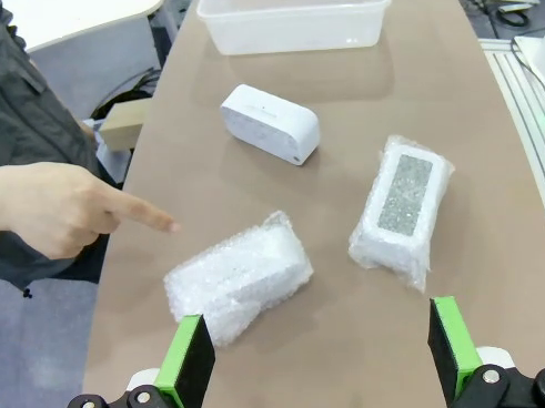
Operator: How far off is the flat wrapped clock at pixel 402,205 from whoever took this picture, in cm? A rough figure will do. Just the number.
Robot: 44
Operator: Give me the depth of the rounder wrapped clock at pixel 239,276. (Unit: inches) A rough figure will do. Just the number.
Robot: 15
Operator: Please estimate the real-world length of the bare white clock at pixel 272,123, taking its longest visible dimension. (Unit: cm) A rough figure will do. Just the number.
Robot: 14
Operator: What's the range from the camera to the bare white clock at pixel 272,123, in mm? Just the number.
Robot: 502
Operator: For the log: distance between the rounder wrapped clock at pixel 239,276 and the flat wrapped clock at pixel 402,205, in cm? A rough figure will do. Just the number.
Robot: 19
